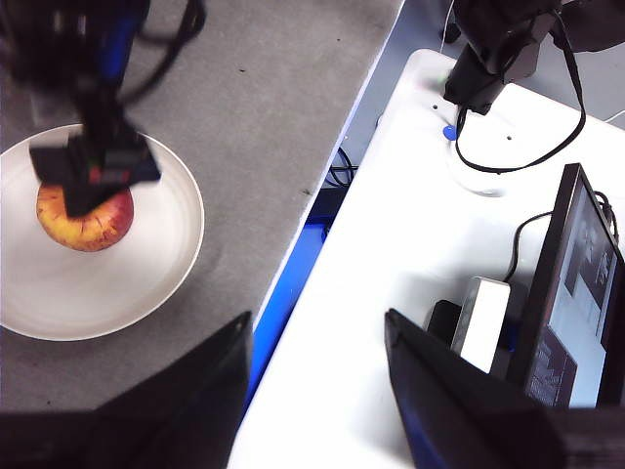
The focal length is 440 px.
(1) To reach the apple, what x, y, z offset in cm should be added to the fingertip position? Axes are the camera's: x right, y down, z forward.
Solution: (-18.3, -4.0, 21.8)
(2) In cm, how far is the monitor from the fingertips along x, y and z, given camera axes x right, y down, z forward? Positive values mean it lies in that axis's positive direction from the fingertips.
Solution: (19.5, 1.8, 20.6)
